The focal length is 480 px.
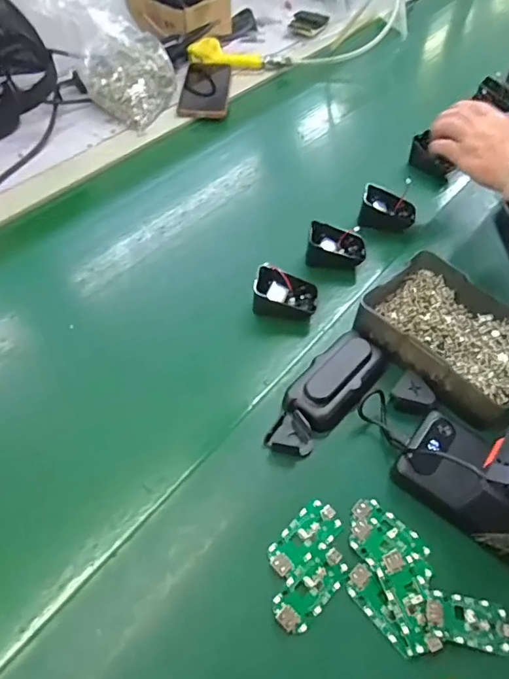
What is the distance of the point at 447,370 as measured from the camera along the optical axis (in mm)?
430

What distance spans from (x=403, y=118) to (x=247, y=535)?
4.310 ft

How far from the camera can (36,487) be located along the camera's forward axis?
2.979 feet

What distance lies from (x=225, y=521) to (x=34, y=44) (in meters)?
0.688

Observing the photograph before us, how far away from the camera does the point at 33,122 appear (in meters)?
0.743

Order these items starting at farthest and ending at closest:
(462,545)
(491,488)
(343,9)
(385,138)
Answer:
(385,138) > (343,9) > (462,545) > (491,488)

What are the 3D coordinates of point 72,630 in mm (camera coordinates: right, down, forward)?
(-124, 199, 331)

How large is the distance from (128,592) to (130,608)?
0.40 inches

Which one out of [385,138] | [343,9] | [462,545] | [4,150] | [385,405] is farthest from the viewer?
[385,138]

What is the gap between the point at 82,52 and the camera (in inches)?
28.42

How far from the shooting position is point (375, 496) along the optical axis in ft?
1.292

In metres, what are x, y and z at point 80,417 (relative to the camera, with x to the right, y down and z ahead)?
(-0.357, 0.160, 0.993)

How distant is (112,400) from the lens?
3.395ft

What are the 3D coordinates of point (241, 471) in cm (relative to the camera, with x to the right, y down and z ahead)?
(-1.1, 11.0, 40.1)

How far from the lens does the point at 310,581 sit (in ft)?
1.154

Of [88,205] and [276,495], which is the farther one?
[88,205]

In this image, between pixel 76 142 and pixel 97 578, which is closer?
pixel 97 578

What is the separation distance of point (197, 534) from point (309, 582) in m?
0.090

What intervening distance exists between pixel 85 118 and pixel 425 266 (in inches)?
22.08

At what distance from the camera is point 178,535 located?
369 millimetres

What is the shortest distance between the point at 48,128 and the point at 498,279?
2.179 feet

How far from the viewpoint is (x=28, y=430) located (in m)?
0.908

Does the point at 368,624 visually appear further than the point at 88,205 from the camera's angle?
No
